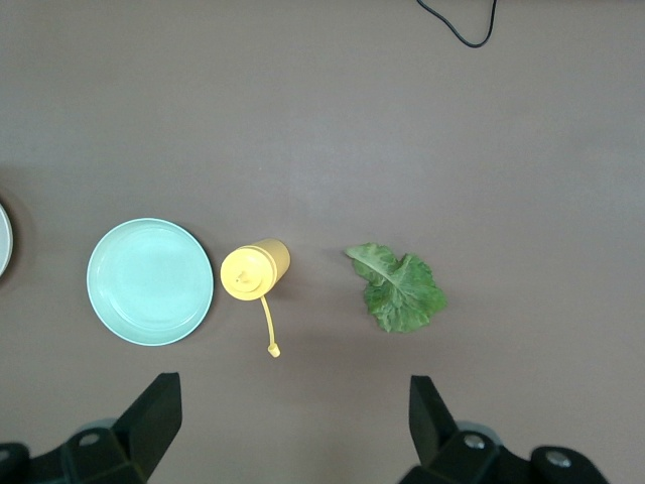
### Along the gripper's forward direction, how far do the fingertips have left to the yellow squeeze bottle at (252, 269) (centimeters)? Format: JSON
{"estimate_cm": 28.3}

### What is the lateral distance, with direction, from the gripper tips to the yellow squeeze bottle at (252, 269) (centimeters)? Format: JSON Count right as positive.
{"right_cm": -6.9}

